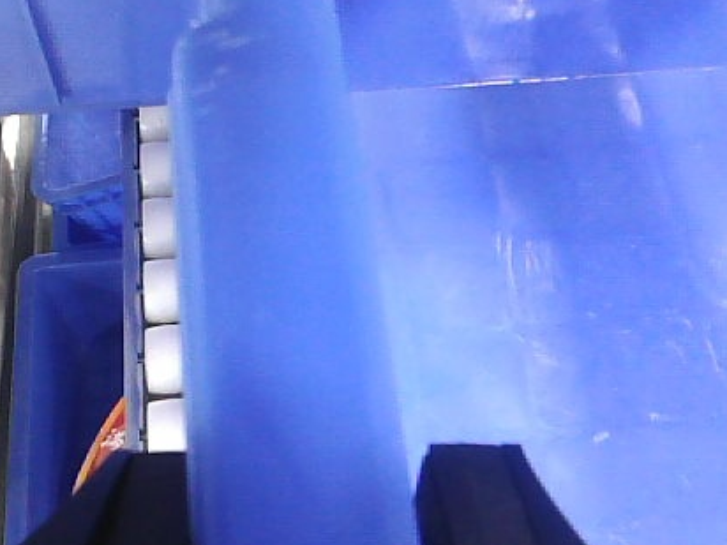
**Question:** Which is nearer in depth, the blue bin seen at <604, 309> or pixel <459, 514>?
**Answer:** Pixel <459, 514>

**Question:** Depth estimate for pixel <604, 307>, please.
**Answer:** 29.1 cm

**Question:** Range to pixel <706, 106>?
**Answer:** 32.1 cm

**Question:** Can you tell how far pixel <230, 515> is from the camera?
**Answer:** 8.6 cm

